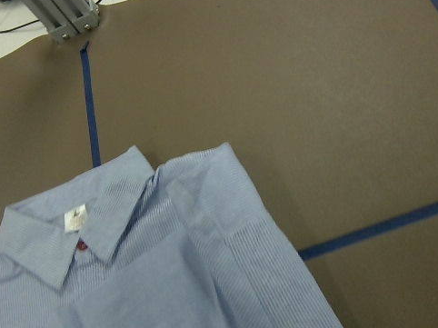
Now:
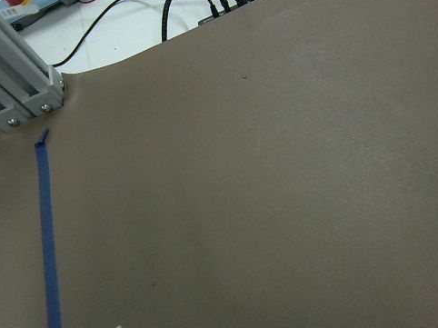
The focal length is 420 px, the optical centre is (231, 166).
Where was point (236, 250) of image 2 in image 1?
[206, 106]
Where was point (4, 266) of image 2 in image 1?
[62, 123]
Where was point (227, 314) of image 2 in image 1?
[198, 139]
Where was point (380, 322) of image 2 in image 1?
[282, 137]
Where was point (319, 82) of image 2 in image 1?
[266, 8]
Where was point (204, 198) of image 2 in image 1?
[188, 79]
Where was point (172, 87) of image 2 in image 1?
[171, 13]
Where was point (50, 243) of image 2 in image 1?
[92, 108]
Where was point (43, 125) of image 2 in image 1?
[85, 39]
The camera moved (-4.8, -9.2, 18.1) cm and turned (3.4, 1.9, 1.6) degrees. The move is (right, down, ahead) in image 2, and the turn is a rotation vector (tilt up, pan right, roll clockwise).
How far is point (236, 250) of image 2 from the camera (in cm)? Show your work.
Same point in image 1: (206, 106)
Lens distortion: small
Without the rotation = (206, 106) rotated by (-3.4, -1.9, -1.6) degrees = (191, 132)
Disparity in y = 132 - 250 = -118 px
Pixels from centre = 132 - 166 = -34 px
Depth = (focal length * move down - pixels from centre * move ahead) / disparity = (420 * (-9.2) - (-34) * 18.1) / (-118) = (-3864 - (-615.4)) / (-118) = -3248.6 / (-118) = 27.5 cm
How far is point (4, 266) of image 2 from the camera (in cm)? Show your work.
Same point in image 1: (62, 123)
Lens distortion: small
Without the rotation = (62, 123) rotated by (-3.4, -1.9, -1.6) degrees = (46, 153)
Disparity in y = 153 - 266 = -113 px
Pixels from centre = 153 - 166 = -13 px
Depth = (focal length * move down - pixels from centre * move ahead) / disparity = (420 * (-9.2) - (-13) * 18.1) / (-113) = (-3864 - (-235.3)) / (-113) = -3628.7 / (-113) = 32.1 cm
